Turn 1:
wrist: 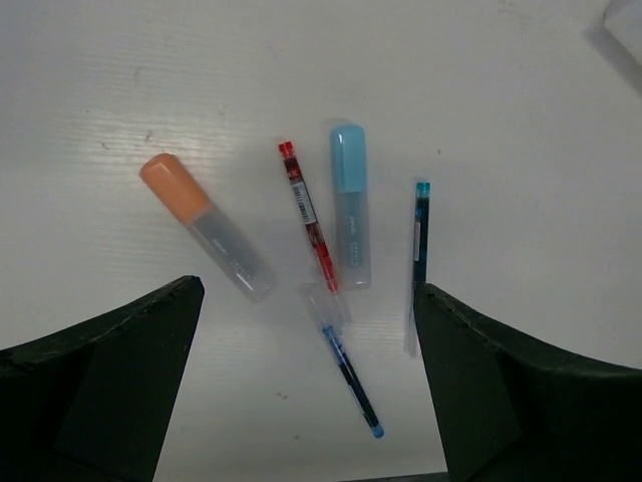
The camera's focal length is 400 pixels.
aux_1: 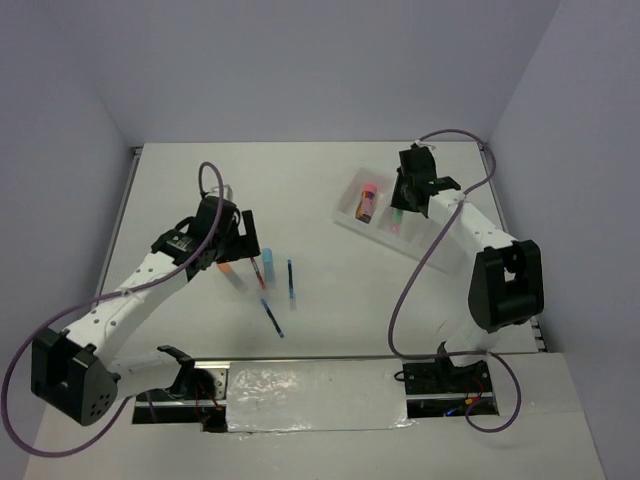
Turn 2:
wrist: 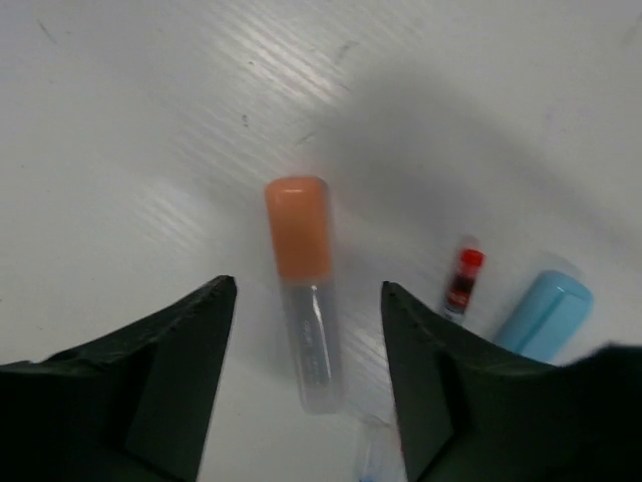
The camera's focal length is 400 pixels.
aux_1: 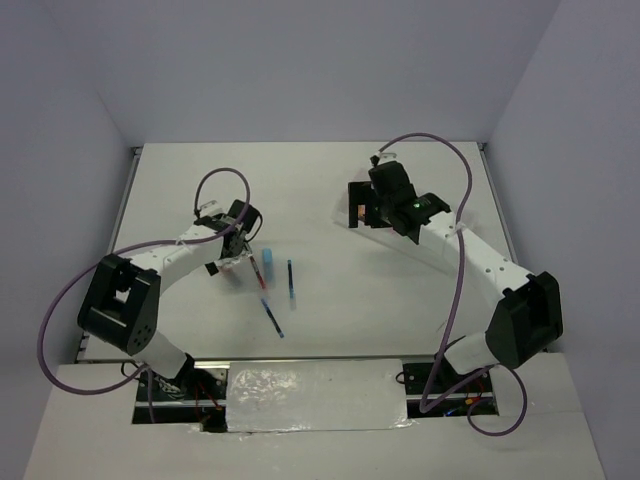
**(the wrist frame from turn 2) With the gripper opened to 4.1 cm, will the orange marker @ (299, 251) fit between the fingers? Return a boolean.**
true

